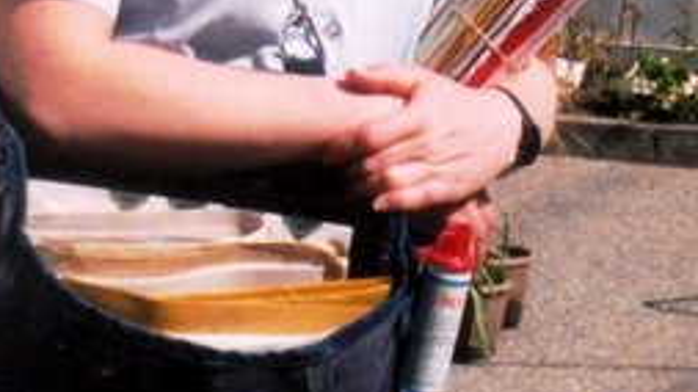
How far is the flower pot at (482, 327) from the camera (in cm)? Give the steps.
Endpoints: (494, 281), (473, 364)
True span ≈ 21.0 cm
Span in the image = √((494 − 473)² + (364 − 281)²) = 86 px
Focal length ≈ 2610 px
Depth = focal length × true span ÷ span in the image = 2610 × 21.0 ÷ 86 = 637.3 cm
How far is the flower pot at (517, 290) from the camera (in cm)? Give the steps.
Endpoints: (507, 246), (518, 328)
True span ≈ 21.1 cm
Span in the image = √((518 − 507)² + (328 − 246)²) = 83 px
Depth = focal length × true span ÷ span in the image = 2610 × 21.1 ÷ 83 = 663.5 cm
